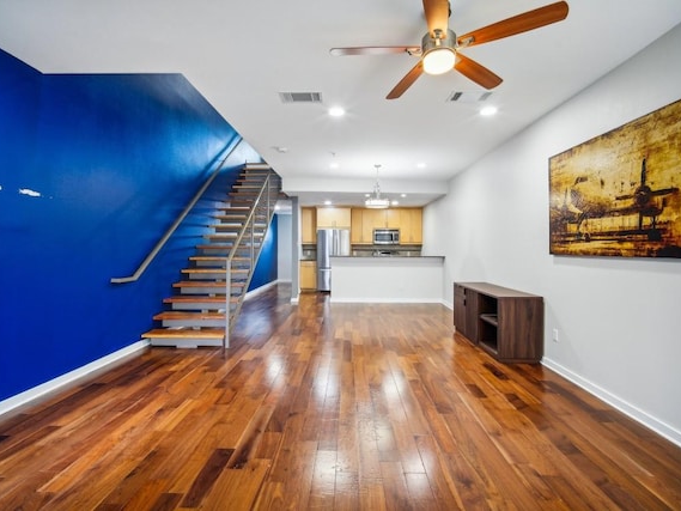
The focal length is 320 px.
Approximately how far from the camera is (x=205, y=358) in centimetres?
352

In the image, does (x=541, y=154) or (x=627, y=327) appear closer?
(x=627, y=327)

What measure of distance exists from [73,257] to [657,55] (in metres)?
4.79

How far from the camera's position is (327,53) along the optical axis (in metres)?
2.29

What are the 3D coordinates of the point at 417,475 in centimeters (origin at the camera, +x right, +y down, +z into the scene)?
(40, 115, 167)

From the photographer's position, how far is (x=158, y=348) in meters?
3.87

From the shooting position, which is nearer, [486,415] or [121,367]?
[486,415]

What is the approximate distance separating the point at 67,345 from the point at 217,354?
1332 mm

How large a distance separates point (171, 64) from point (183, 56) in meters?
0.17

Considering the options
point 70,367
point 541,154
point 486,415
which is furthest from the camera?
point 541,154

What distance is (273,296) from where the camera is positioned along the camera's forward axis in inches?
323

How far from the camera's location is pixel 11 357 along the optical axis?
2.36 meters

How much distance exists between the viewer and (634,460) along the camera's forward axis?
1.80 metres

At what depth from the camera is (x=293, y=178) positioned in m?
6.35

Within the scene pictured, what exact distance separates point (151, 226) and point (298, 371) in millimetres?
2636

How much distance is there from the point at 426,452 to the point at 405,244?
7.29 metres

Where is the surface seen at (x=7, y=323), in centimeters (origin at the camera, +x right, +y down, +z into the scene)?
(-242, 50, 234)

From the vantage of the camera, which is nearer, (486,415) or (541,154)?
(486,415)

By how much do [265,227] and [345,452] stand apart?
4.69 m

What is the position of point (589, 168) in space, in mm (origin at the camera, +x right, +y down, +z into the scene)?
(2082, -729, 2674)

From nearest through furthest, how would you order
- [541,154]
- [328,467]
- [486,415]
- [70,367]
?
[328,467] → [486,415] → [70,367] → [541,154]

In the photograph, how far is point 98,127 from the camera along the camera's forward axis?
3.17 m

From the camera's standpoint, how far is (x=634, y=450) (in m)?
1.89
